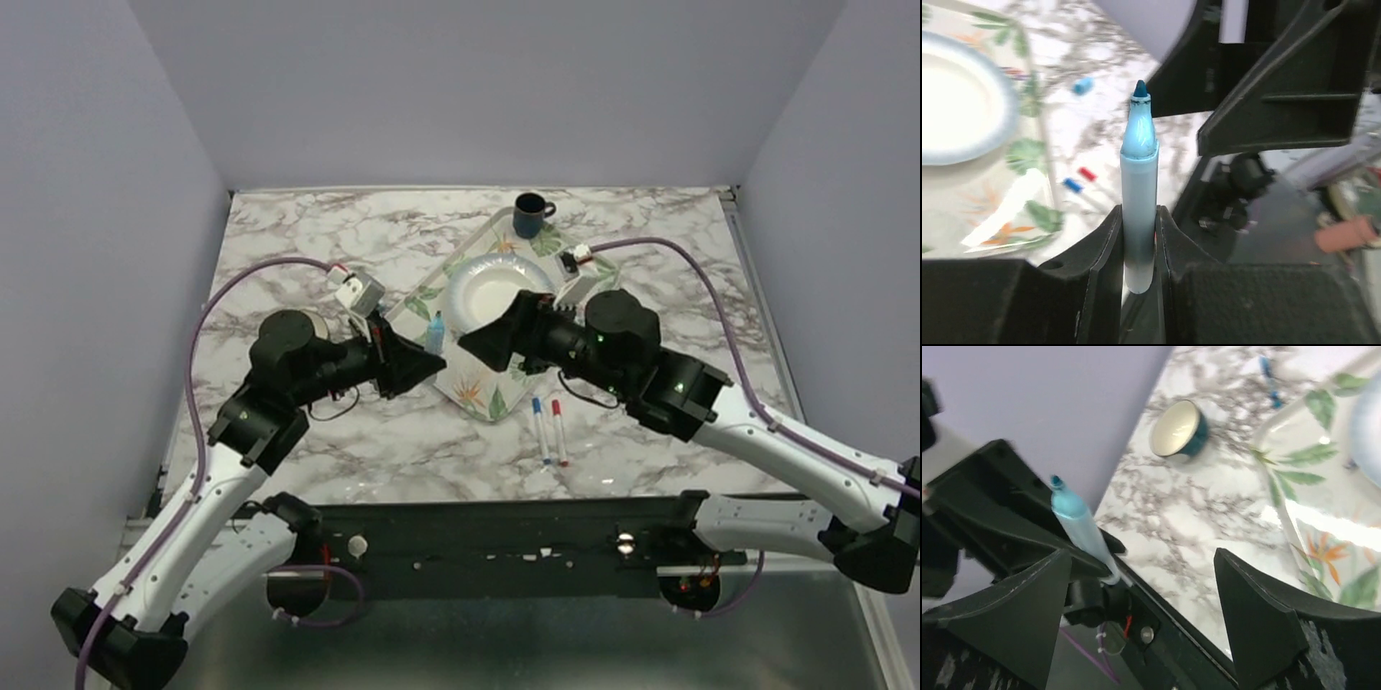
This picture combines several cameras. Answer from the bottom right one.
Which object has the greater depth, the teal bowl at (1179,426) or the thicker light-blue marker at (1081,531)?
the teal bowl

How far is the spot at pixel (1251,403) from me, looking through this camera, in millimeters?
~492 millimeters

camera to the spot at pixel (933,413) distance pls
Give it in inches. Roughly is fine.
~7 inches

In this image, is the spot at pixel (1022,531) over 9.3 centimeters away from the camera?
yes

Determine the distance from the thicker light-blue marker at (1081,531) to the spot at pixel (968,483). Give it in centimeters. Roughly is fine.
~9 centimeters

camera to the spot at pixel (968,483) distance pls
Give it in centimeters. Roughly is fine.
~18 centimeters

